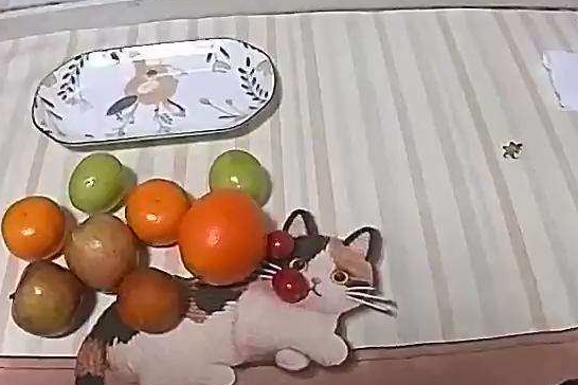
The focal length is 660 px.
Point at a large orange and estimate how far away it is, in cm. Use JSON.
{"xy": [222, 234], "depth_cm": 54.7}
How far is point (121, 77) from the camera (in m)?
0.763
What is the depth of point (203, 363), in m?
0.534
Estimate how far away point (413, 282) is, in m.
0.576
